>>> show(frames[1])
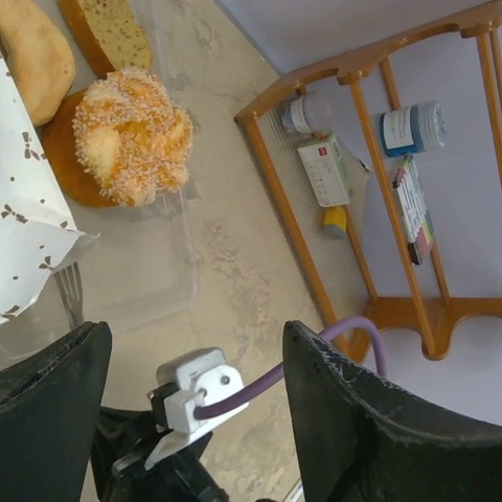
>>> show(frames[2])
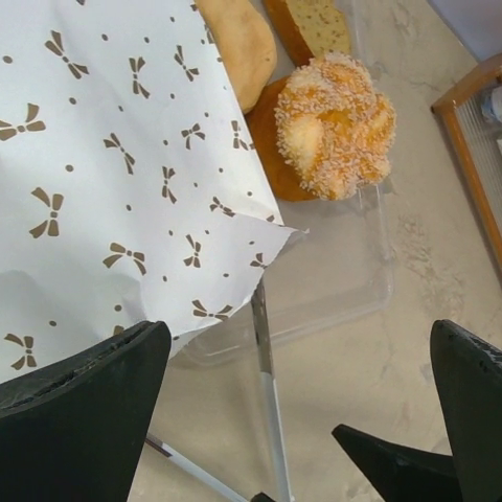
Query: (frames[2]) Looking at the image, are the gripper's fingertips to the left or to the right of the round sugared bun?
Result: left
